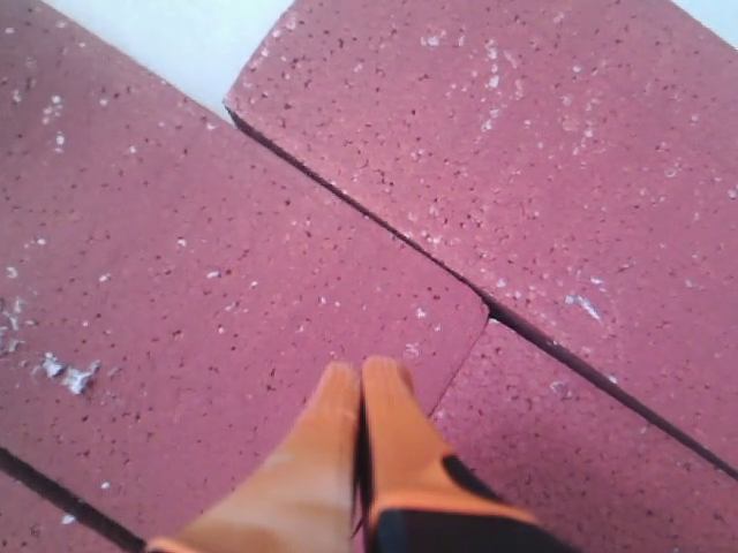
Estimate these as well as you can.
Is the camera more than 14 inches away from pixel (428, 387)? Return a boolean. False
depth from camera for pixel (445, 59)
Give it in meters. The camera is 0.184 meters from pixel (445, 59).
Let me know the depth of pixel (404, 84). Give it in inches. 7.2 inches, roughly.
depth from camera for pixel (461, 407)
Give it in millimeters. Depth: 182 millimeters.
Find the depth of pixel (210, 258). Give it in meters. Depth: 0.179 meters.
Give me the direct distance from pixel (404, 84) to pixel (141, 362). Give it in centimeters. Approximately 12.0 centimeters.
